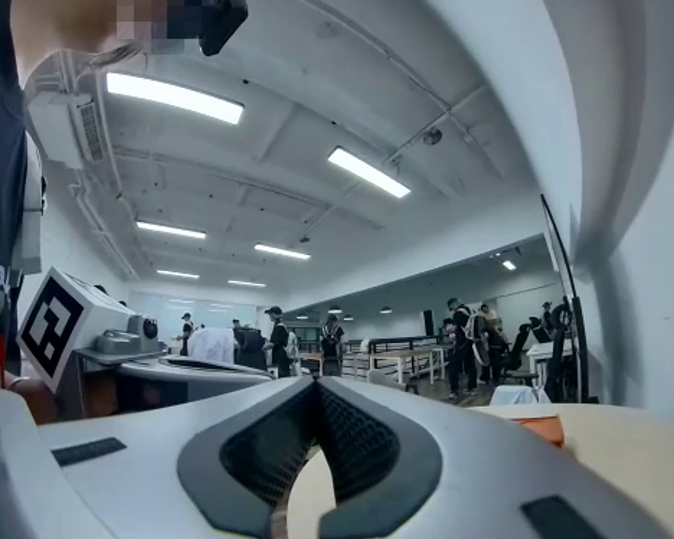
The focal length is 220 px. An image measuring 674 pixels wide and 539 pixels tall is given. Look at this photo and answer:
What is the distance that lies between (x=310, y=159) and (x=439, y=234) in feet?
7.977

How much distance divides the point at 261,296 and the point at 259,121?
13.628ft

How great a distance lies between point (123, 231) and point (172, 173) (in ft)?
8.656

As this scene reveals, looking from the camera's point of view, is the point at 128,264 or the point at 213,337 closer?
the point at 213,337

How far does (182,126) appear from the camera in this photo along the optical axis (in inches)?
76.90

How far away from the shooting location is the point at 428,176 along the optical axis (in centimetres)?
291.5

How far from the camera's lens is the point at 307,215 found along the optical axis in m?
4.322

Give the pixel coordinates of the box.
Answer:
(536, 428)

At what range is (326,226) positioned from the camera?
4.755 meters

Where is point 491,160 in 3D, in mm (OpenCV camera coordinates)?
(2095, -1439, 2431)

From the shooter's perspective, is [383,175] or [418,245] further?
[418,245]

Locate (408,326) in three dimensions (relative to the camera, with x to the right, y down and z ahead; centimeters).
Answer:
(183.2, 145.2, 538.2)

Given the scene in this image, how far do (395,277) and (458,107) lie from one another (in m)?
3.051

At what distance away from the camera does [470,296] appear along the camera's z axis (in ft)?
17.054

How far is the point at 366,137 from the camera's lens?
7.218 feet

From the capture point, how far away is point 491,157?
2.377 meters

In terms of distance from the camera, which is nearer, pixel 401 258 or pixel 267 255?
pixel 401 258

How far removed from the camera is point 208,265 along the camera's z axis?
525.1 cm
